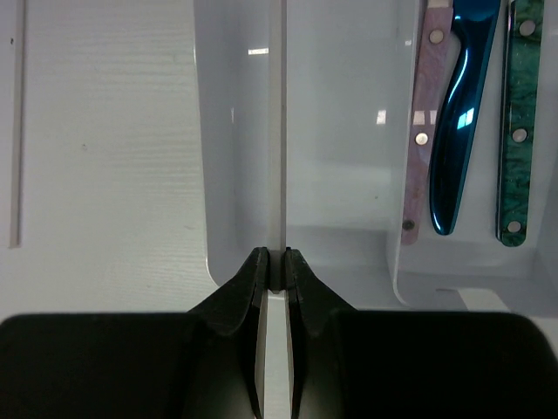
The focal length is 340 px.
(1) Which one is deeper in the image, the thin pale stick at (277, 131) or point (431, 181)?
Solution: point (431, 181)
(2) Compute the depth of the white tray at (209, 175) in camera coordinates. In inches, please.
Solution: approximately 7 in
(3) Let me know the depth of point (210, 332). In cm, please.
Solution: approximately 4 cm
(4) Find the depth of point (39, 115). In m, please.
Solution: approximately 0.22 m
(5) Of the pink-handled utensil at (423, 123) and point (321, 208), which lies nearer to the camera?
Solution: the pink-handled utensil at (423, 123)
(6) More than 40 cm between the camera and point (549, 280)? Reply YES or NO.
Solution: NO
